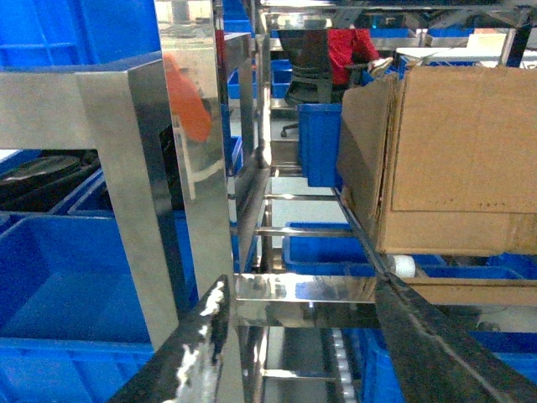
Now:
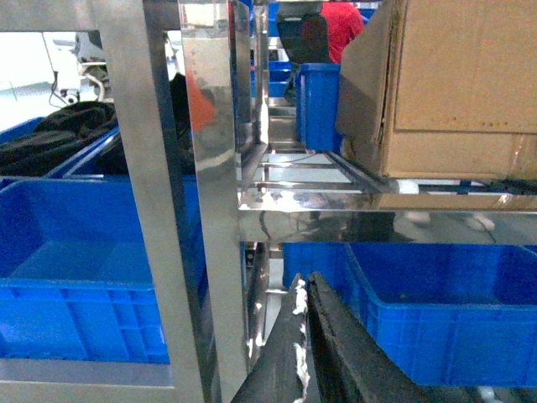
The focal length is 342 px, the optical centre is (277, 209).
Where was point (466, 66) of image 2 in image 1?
[464, 151]
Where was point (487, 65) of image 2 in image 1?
[484, 150]
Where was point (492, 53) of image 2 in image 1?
[489, 139]
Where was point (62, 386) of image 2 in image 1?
out of view
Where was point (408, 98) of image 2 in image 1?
[405, 181]
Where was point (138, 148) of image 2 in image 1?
[137, 248]
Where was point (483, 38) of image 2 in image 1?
[480, 125]
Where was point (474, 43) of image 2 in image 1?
[471, 129]
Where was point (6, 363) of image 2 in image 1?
out of view
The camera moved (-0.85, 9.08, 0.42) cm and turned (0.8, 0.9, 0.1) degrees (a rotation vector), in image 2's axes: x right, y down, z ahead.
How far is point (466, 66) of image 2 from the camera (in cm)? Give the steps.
In image 1: (464, 151)
Lens distortion: small
Corrected for the turn = (464, 151) rotated by (-0.8, -0.9, -0.1) degrees = (457, 156)
Disparity in y = 156 - 66 = 90 px
Pixels from centre = 156 - 209 = -53 px
Depth = (focal length * move down - pixels from centre * move ahead) / disparity = (342 * 9.08 - (-53) * 0.42) / 90 = (3105.36 - (-22.26)) / 90 = 3127.62 / 90 = 34.8 cm
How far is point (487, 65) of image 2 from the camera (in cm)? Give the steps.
In image 1: (484, 150)
Lens distortion: small
Corrected for the turn = (484, 150) rotated by (-0.8, -0.9, -0.1) degrees = (476, 155)
Disparity in y = 155 - 65 = 90 px
Pixels from centre = 155 - 209 = -54 px
Depth = (focal length * move down - pixels from centre * move ahead) / disparity = (342 * 9.08 - (-54) * 0.42) / 90 = (3105.36 - (-22.68)) / 90 = 3128.04 / 90 = 34.8 cm
